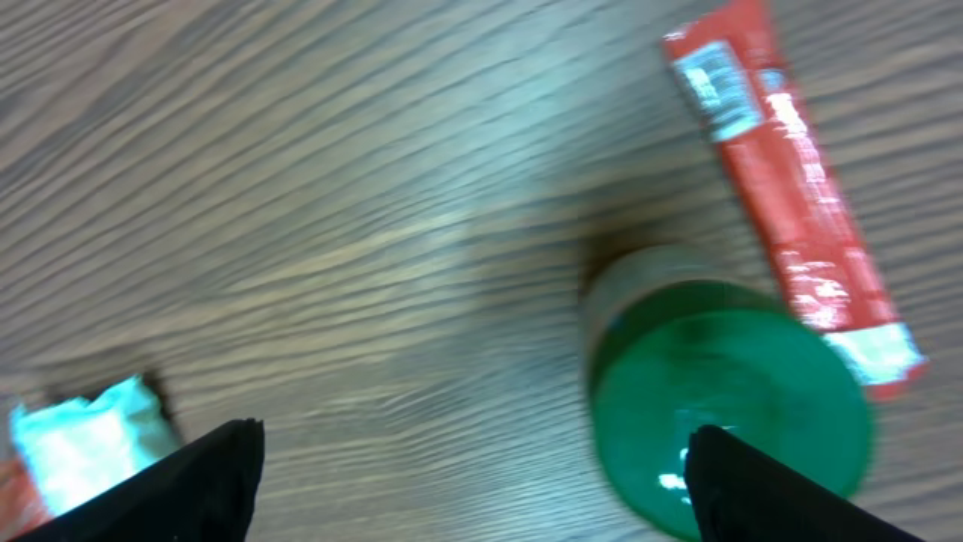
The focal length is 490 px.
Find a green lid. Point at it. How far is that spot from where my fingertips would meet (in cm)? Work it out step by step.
Where the fingertips would meet: pixel (476, 448), depth ≈ 9.5 cm
Green lid: pixel (729, 399), depth ≈ 10.4 cm
Ahead = object depth - fingertip depth = 10.4 - 9.5 = 0.9 cm
Right of the fingertips ≈ 5.4 cm
Down from the fingertips ≈ -0.7 cm
Straight-line distance = √(ahead² + right² + down²) = √(0.9² + 5.4² + (-0.7)²) = 5.5 cm
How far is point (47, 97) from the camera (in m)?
0.223
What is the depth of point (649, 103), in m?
0.179
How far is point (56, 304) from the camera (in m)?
0.249
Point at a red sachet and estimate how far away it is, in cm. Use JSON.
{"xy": [790, 190], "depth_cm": 16.8}
